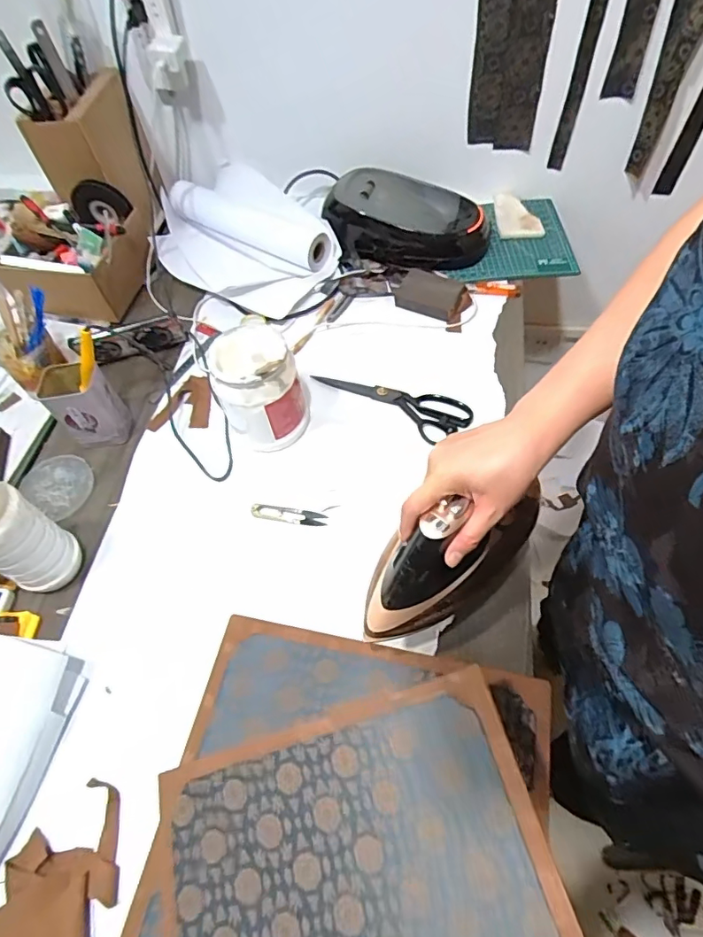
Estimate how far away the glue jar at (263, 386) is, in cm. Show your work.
Endpoints: (232, 328), (289, 446)
True span ≈ 18.6 cm
Span in the image = sqrt((289 - 232)^2 + (446 - 328)^2) = 131 px
Focal length ≈ 520 px
Distance = focal length * true span / span in the image = 520 * 18.6 / 131 = 73.8 cm
